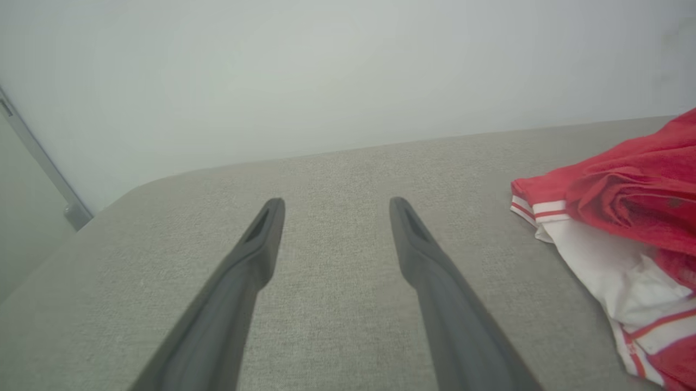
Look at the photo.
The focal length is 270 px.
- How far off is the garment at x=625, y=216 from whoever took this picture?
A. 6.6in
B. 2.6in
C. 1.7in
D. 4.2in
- A. 6.6in
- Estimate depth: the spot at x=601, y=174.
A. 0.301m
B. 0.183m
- B. 0.183m
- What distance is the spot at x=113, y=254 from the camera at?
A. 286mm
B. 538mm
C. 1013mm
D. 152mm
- A. 286mm
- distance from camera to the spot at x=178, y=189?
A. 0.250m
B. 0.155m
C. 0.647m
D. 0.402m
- D. 0.402m
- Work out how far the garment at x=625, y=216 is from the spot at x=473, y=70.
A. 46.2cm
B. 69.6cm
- A. 46.2cm
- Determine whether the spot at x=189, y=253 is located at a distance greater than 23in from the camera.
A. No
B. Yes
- A. No
